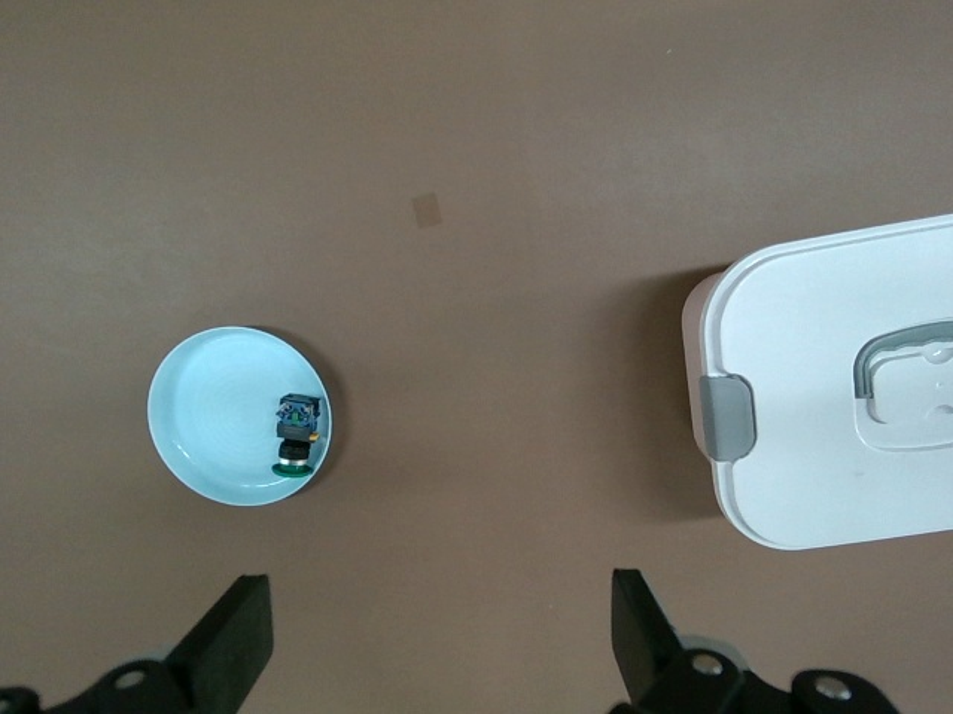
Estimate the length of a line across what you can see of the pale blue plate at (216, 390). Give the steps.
Actual span ≈ 18.3 cm
Opposite edges: (239, 327), (239, 505)
Span in the image = 505 - 327 = 178 px
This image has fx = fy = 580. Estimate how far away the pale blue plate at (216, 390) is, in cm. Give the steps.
Depth = focal length * actual span / span in the image = 580 * 18.3 / 178 = 59.6 cm
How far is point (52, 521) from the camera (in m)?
0.613
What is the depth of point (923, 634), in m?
0.615
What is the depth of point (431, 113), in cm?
53.6
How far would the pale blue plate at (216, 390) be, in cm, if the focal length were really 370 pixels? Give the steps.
Depth = focal length * actual span / span in the image = 370 * 18.3 / 178 = 38.0 cm
